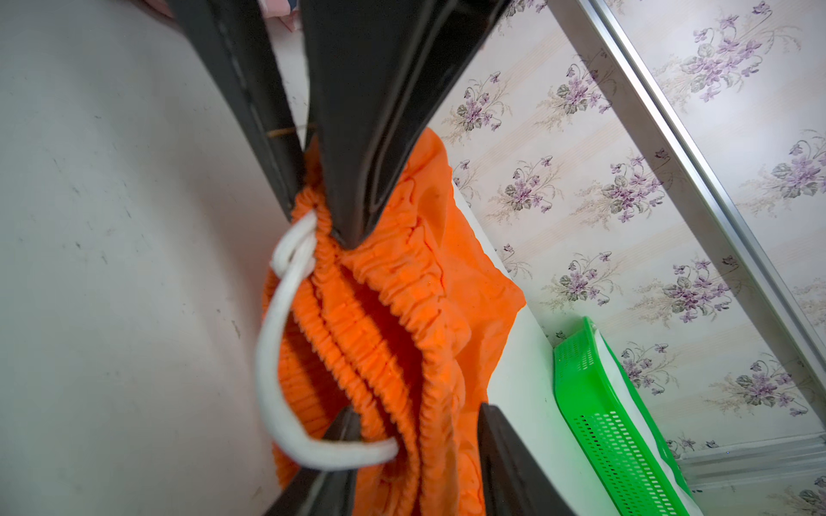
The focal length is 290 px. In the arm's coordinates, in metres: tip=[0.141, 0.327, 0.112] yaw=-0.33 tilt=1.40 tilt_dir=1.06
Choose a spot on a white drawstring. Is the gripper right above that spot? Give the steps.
White drawstring: pixel (328, 456)
Going straight down, the gripper lands at: (415, 421)
Offset right in the picture ≈ -0.031 m
Offset up in the picture ≈ -0.016 m
Picture right, in the arm's axes = (cos(yaw), sin(yaw)) = (cos(-0.33), sin(-0.33)) = (0.946, -0.324)
Picture up, in the arm's axes = (-sin(yaw), cos(yaw)) = (0.324, 0.946)
Move = offset right × picture right + offset up × picture up = -0.031 × (0.946, -0.324) + (-0.016) × (0.324, 0.946) = (-0.035, -0.005) m
Target = tip + move = (0.141, 0.327) + (-0.035, -0.005) = (0.106, 0.322) m
Distance to move = √((-0.035)² + (-0.005)²) = 0.035 m
Lined up (within 0.02 m)? 0.035 ≥ 0.02, so no
